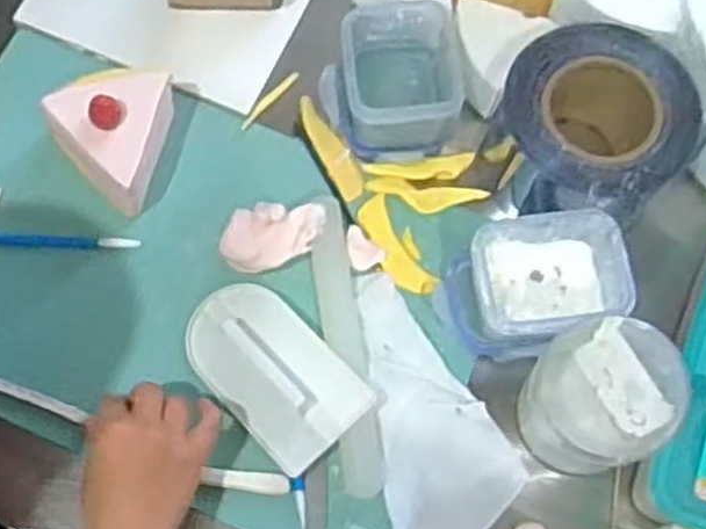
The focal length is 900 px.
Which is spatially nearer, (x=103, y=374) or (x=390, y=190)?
(x=103, y=374)

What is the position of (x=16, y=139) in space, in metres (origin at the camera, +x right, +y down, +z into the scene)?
(-0.267, -0.097, 0.695)

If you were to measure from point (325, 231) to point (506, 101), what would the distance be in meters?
0.159

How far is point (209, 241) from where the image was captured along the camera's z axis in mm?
675

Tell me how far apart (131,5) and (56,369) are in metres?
0.312

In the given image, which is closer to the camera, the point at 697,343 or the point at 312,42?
the point at 697,343

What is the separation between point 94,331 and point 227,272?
0.107 meters

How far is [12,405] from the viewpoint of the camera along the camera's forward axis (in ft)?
2.034

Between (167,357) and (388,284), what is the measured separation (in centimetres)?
17.1

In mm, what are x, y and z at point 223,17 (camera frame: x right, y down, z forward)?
(-109, -199, 747)

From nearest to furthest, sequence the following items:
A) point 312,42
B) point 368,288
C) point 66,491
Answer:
point 66,491 < point 368,288 < point 312,42

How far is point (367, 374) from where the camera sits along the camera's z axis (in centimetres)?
64.5

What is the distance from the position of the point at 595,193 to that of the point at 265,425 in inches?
11.03

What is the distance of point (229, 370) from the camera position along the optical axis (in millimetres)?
627

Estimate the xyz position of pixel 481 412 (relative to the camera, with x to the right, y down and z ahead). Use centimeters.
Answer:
(8.9, 10.7, 64.4)

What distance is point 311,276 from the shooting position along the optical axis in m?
0.667

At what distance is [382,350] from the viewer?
0.652 m

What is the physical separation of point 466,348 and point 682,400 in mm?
160

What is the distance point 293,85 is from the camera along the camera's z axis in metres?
0.728

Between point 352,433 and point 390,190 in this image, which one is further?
point 390,190

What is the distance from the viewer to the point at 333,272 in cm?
66.7

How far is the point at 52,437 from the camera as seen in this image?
2.018 ft

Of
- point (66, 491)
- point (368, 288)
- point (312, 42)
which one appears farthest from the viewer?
point (312, 42)
